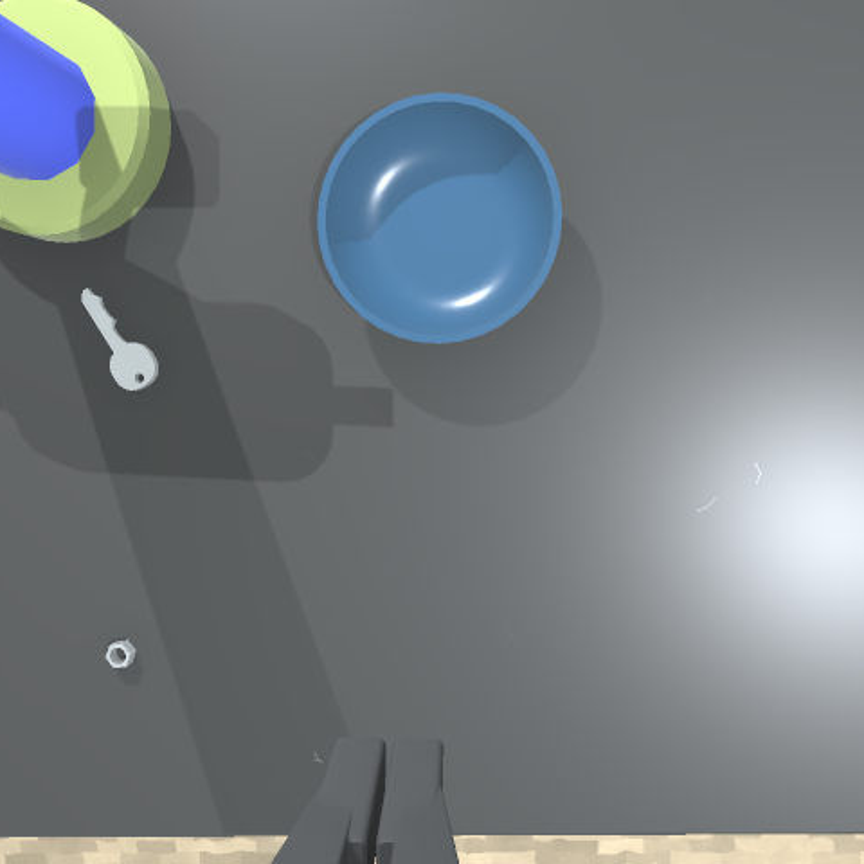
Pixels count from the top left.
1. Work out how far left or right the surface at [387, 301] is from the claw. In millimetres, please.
Left by 16 mm
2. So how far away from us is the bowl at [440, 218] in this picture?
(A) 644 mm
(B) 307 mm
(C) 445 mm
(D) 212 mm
B
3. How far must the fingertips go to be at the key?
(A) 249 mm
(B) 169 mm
A
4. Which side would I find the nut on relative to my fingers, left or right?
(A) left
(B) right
A
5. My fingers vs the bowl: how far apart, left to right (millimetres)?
Right by 3 mm
